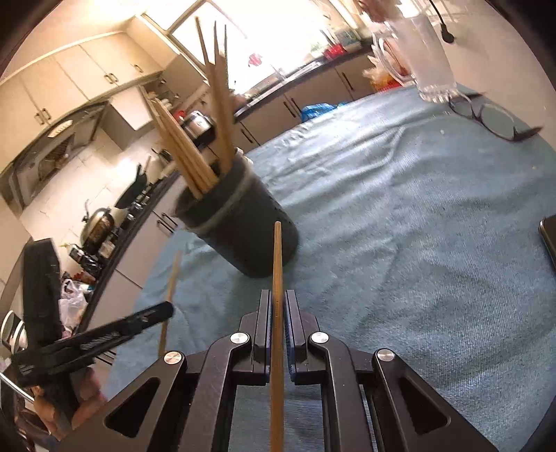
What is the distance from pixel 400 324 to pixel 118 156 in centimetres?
200.0

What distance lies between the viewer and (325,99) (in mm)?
1081

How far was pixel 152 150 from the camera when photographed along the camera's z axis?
163.6 cm

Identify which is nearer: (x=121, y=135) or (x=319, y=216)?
(x=319, y=216)

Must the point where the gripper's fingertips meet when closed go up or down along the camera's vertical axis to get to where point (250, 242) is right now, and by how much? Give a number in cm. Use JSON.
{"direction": "up", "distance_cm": 3.4}

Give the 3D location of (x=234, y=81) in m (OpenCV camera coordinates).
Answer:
(-0.335, -1.344, 1.415)

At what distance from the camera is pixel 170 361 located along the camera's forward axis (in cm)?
6.2

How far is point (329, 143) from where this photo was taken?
0.307 m

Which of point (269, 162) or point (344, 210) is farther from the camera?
point (269, 162)

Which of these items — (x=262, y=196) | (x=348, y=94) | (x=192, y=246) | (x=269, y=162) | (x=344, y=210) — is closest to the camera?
(x=262, y=196)

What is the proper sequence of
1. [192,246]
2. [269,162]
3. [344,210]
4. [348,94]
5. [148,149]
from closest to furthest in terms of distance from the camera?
[344,210]
[192,246]
[269,162]
[348,94]
[148,149]

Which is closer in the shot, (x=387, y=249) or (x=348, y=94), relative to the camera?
(x=387, y=249)

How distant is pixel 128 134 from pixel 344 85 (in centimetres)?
159.6

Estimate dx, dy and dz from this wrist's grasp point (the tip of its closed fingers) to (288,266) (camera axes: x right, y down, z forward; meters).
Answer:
(0.012, -0.013, 0.066)

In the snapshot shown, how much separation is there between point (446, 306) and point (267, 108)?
1440 millimetres

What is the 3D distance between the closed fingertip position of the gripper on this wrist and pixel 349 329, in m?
0.052

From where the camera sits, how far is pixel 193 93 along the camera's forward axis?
1.605 m

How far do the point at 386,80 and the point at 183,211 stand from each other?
1.114m

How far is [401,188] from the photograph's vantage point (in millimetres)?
167

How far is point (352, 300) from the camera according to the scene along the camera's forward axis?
13.6 centimetres

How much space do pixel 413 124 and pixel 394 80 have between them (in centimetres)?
87.6

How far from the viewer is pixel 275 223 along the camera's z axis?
0.550 feet

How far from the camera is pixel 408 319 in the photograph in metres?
0.102

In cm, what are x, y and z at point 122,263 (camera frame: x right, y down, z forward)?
(-72.5, 11.1, 82.8)

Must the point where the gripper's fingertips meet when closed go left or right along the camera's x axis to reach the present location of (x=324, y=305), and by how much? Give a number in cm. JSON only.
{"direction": "right", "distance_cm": 3.5}

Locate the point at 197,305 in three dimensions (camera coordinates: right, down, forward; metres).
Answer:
(-0.092, 0.078, 0.239)

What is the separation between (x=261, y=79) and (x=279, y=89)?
27.75 inches
